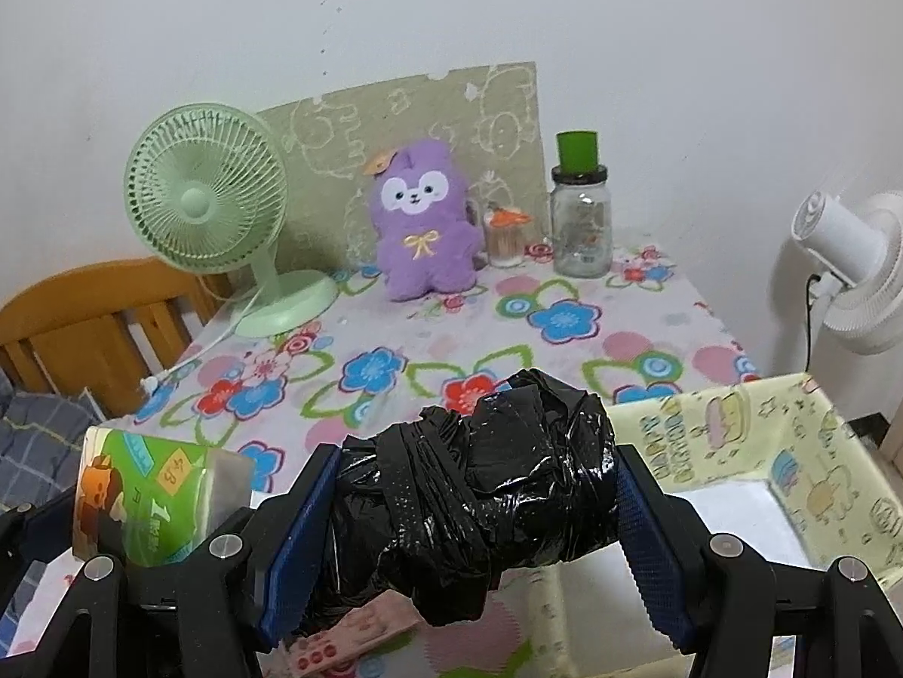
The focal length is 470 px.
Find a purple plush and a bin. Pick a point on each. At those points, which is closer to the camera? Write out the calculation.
Purple plush: at (420, 229), depth ≈ 58.4 cm
Bin: at (835, 466), depth ≈ 20.6 cm
Compare the depths: 20.6 < 58.4
Closer to the camera: bin
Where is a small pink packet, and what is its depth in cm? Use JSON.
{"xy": [348, 636], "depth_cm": 23.5}
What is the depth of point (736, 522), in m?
0.260
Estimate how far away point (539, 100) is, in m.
0.611
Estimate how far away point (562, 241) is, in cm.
58.3
